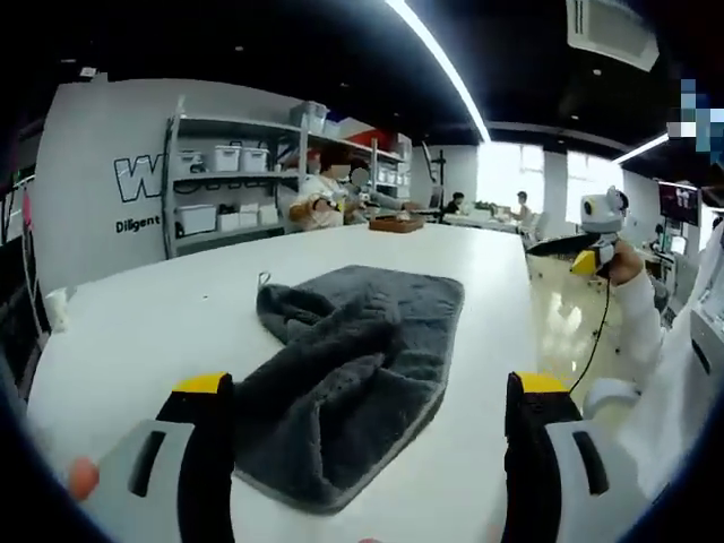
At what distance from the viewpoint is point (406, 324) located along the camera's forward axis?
0.359 metres

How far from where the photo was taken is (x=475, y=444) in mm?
153

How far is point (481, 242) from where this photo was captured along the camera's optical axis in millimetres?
1160

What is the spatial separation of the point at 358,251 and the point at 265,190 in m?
2.581

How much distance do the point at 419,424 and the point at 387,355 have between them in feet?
0.326

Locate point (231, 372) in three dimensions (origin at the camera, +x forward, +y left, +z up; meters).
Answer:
(0.236, 0.163, -0.122)

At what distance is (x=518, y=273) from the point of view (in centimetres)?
63.7

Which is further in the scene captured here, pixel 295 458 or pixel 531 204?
pixel 531 204

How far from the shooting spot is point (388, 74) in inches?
99.73

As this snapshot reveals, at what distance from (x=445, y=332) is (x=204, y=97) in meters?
3.243

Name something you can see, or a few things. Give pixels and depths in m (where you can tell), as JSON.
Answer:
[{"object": "dark grey towel", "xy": [356, 362], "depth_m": 0.229}, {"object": "grey wall", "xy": [102, 192]}, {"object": "round white worktop", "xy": [146, 328]}]

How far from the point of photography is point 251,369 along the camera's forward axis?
0.819 feet

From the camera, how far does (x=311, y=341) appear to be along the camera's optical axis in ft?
0.740

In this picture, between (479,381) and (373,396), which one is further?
(479,381)

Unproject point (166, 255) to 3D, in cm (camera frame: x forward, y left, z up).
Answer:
(187.6, 210.9, 17.1)

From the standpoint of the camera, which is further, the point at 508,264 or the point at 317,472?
the point at 508,264

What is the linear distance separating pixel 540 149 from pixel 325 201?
5.922 m

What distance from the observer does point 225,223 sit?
2176 millimetres
